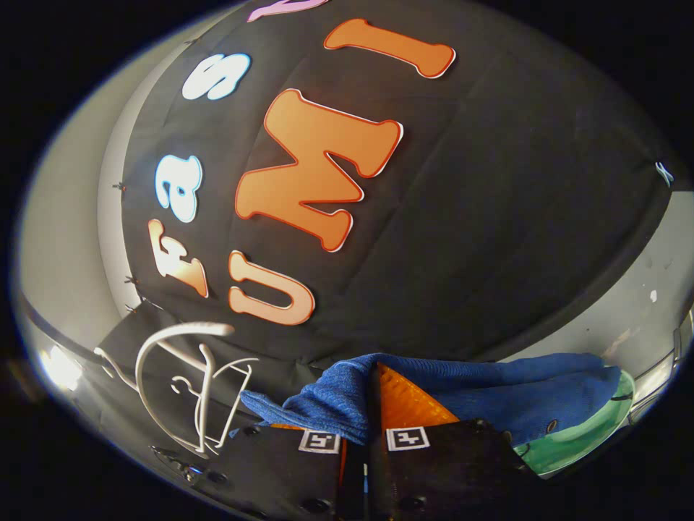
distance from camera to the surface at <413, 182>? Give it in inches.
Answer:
19.4in
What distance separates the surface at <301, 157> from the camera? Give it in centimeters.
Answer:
48.3cm
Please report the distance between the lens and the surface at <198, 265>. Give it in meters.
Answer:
0.672m
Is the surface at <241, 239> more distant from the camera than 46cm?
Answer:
Yes
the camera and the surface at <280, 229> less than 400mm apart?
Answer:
No
